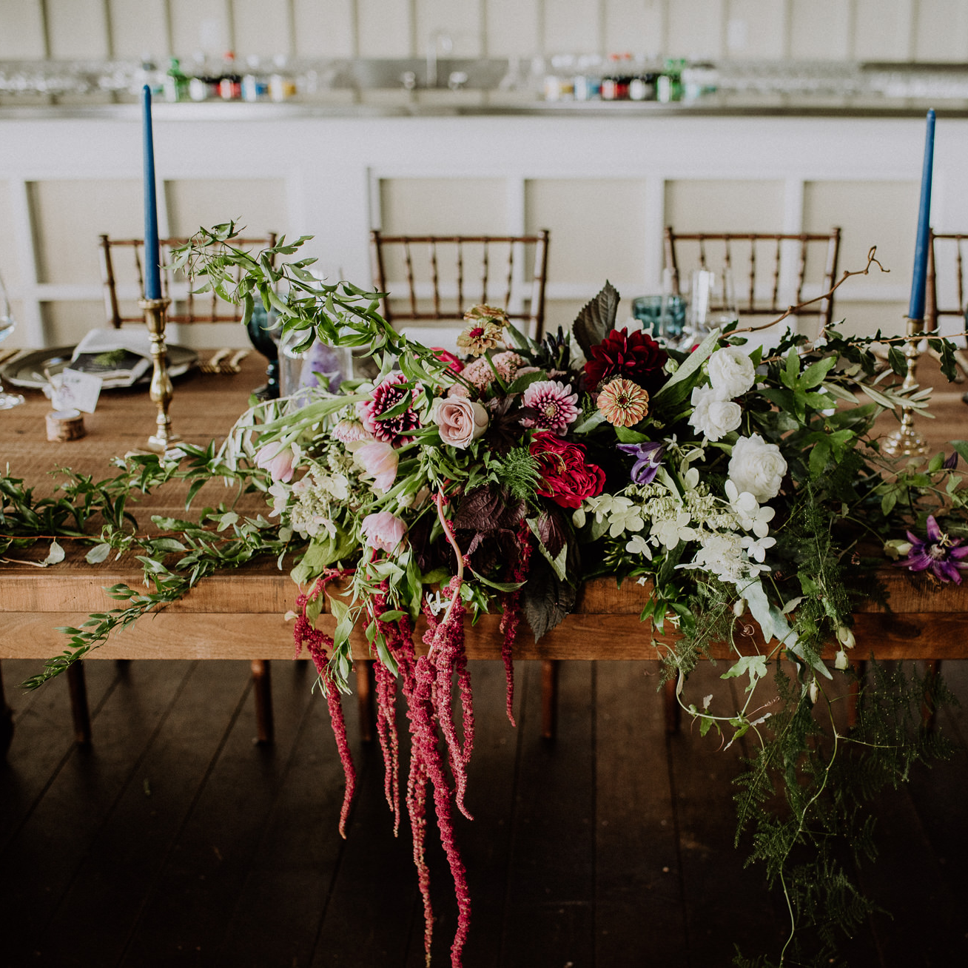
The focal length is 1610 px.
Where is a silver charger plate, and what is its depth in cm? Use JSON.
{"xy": [62, 357], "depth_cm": 268.0}
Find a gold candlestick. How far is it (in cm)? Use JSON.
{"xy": [159, 373], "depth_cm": 213.4}
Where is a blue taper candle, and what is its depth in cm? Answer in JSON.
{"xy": [149, 202], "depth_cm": 195.1}
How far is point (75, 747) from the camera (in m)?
2.69
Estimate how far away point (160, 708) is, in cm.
281.0
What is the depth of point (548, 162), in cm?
396.6
